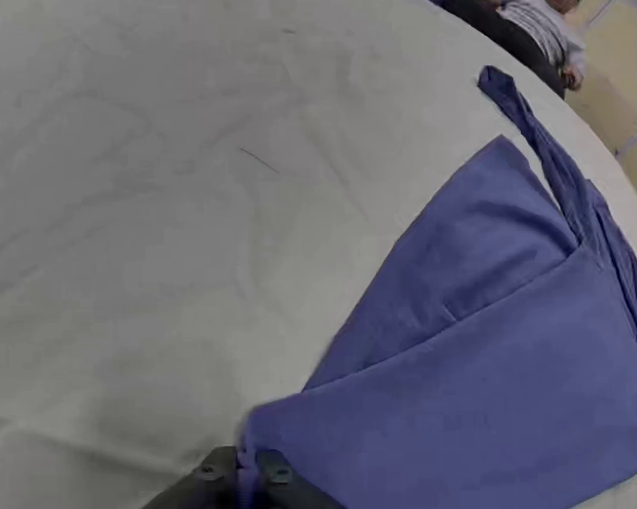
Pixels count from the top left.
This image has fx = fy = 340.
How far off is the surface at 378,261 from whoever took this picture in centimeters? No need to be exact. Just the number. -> 16
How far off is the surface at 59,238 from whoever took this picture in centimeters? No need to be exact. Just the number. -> 11
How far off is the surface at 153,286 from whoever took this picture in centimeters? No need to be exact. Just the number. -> 11
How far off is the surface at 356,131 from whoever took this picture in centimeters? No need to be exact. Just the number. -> 21
